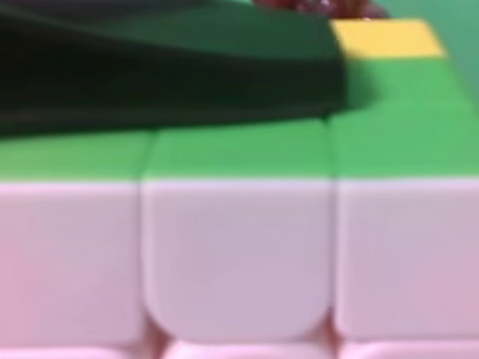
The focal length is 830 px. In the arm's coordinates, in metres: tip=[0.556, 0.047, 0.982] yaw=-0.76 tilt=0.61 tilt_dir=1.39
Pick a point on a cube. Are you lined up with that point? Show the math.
Cube: at (238, 265)
Where the gripper would land if lowered straight down: (343, 282)
Error right in the picture ≈ 0.002 m
Error up in the picture ≈ 0.007 m
Picture right, in the arm's axes = (cos(yaw), sin(yaw)) = (cos(-0.76), sin(-0.76)) = (0.725, -0.689)
Picture up, in the arm's axes = (-sin(yaw), cos(yaw)) = (0.689, 0.725)
Move = error right × picture right + error up × picture up = 0.002 × (0.725, -0.689) + 0.007 × (0.689, 0.725) = (0.006, 0.004) m
Goal = tip + move = (0.556, 0.047) + (0.006, 0.004) = (0.562, 0.051) m
Length of the move = √(0.006² + 0.004²) = 0.007 m
Lined up (within 0.02 m)? 0.007 < 0.02, so yes
